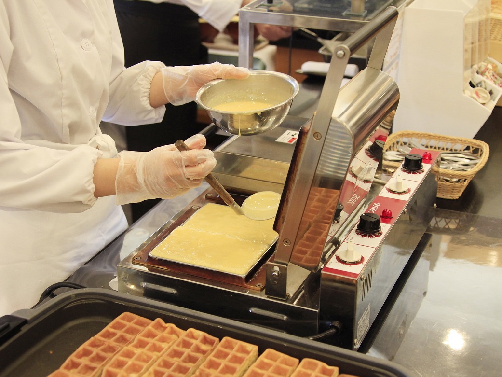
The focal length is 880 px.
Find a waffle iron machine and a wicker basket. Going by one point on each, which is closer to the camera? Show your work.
Waffle iron machine: at (313, 213), depth ≈ 129.7 cm
Wicker basket: at (442, 144), depth ≈ 206.5 cm
Comparison: 129.7 < 206.5
Closer: waffle iron machine
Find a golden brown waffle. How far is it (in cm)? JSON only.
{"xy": [90, 358], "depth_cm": 128.1}
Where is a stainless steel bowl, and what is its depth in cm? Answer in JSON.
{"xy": [253, 93], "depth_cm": 163.2}
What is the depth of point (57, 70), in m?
1.467
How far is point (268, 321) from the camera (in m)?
1.361
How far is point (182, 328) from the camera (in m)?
1.333
